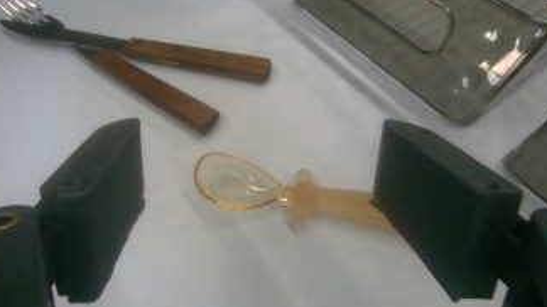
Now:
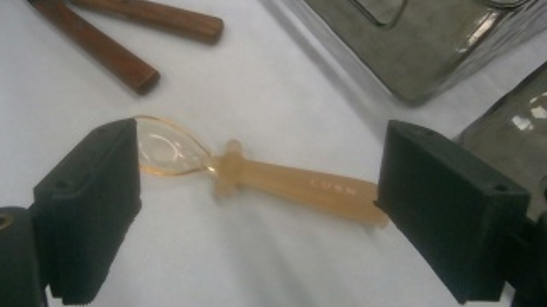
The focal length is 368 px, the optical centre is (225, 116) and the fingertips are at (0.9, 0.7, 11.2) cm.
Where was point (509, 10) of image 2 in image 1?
out of view
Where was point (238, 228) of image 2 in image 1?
[316, 256]
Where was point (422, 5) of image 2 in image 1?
[467, 31]
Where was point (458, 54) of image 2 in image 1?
[506, 73]
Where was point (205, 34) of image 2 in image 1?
[255, 74]
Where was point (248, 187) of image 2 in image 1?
[322, 213]
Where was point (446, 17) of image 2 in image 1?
[492, 40]
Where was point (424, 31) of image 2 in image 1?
[469, 54]
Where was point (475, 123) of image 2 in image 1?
[530, 138]
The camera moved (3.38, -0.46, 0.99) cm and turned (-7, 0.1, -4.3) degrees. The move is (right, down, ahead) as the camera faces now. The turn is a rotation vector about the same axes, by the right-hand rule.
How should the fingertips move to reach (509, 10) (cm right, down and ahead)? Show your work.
In image 1: out of view, so can't triangulate
Depth by eye ≈ 13.4 cm
Right of the camera = (x - centre x) × depth / focal length = (509 - 225) × 13.4 / 368 = 10.3 cm
Down from the camera = (y - centre y) × depth / focal length = (10 - 116) × 13.4 / 368 = -3.9 cm
Offset = (right, down, depth) - fingertips = (10.3, -3.9, 13.4) - (0.9, 0.7, 11.2) = (9.4, -4.6, 2.2) cm
Is that point where the fingertips would close? no
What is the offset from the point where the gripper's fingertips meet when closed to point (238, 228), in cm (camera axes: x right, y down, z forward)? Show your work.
In image 1: (316, 256)
Lens distortion: small
Corrected for the turn = (316, 256) rotated by (7, -0.1, 4.3) degrees = (303, 213)
Disparity in x = 303 - 238 = 65 px
Pixels from centre = 303 - 225 = 78 px
Depth = (focal length × move right - pixels from centre × move ahead) / disparity = (368 × 3.38 - 78 × 0.99) / 65 = (1243.84 - 77.22) / 65 = 1166.62 / 65 = 17.9 cm
Right of the camera = (x - centre x) × depth / focal length = (238 - 225) × 17.9 / 368 = 0.6 cm
Down from the camera = (y - centre y) × depth / focal length = (228 - 116) × 17.9 / 368 = 5.4 cm
Offset = (right, down, depth) - fingertips = (0.6, 5.4, 17.9) - (0.9, 0.7, 11.2) = (-0.3, 4.7, 6.7) cm
Is that point where the fingertips would close? no
